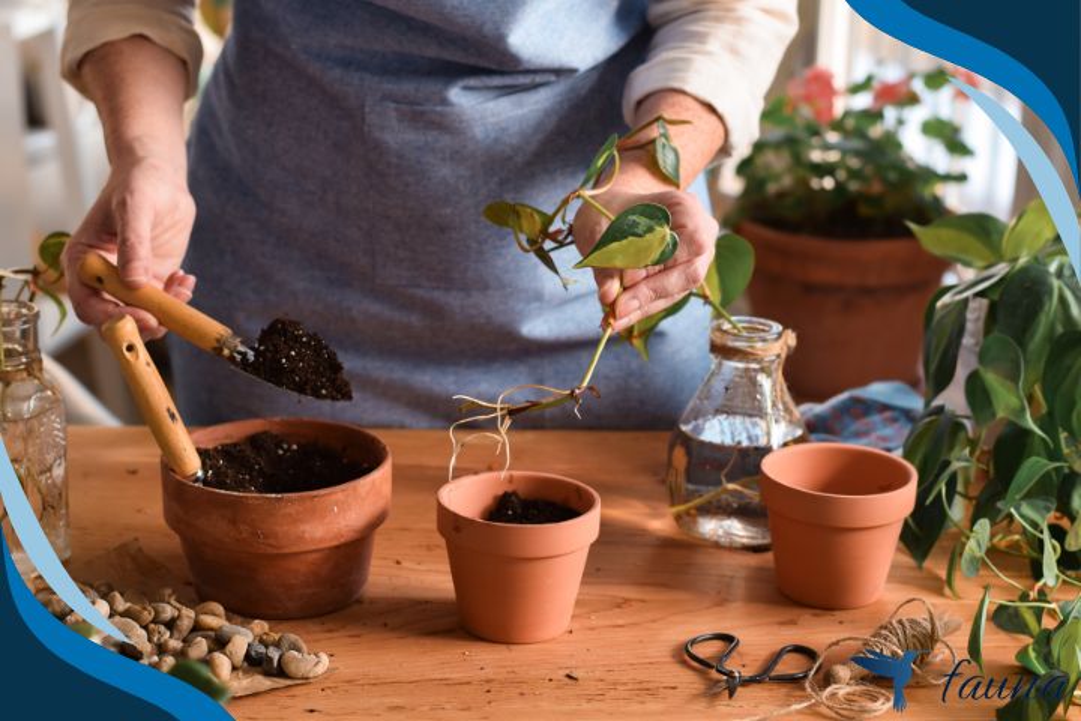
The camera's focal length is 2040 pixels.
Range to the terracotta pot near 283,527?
The terracotta pot near 283,527 sits about 47.2 in away.
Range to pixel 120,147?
Pixel 120,147 sits about 56.7 in away.
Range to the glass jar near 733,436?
The glass jar near 733,436 sits about 54.0 in away.
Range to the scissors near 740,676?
The scissors near 740,676 sits about 45.9 in away.
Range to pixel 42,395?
Pixel 42,395 sits about 50.8 in away.
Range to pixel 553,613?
Pixel 553,613 sits about 47.5 in away.
